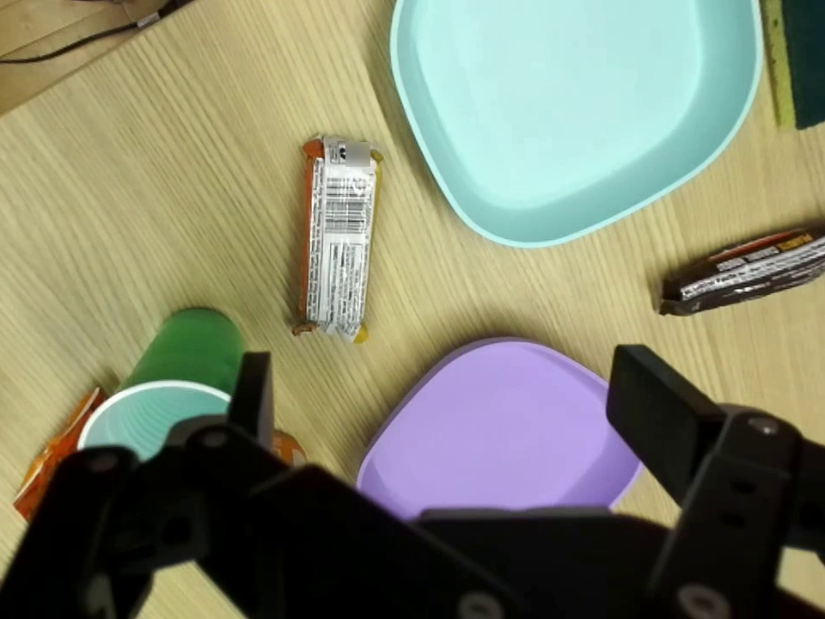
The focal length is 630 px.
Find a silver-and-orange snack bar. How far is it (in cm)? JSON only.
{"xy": [341, 241], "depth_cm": 36.3}
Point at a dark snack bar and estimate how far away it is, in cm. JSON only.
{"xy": [764, 266], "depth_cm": 39.5}
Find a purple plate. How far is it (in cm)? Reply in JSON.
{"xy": [498, 429], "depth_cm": 45.8}
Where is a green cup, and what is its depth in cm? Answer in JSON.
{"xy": [193, 349], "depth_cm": 33.2}
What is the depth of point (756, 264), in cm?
39.7
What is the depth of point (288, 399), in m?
0.433
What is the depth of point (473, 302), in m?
0.416
